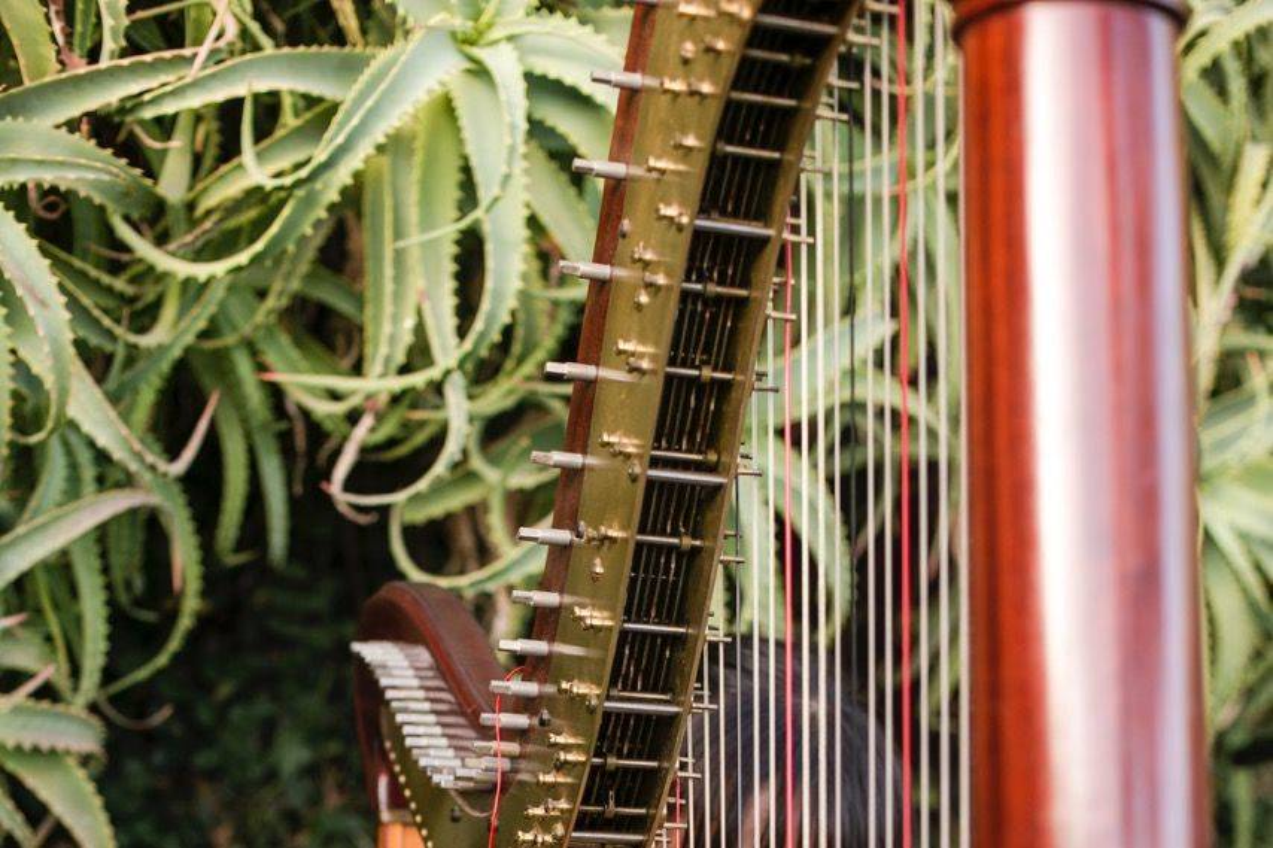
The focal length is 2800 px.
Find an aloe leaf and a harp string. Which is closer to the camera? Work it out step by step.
Aloe leaf: at (334, 154), depth ≈ 176.5 cm
Harp string: at (886, 425), depth ≈ 106.1 cm
Compare the depths: 106.1 < 176.5
Closer: harp string
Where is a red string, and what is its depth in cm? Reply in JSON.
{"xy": [498, 765], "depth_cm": 131.5}
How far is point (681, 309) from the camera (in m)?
1.124
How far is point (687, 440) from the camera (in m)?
1.149
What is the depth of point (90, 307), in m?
1.867
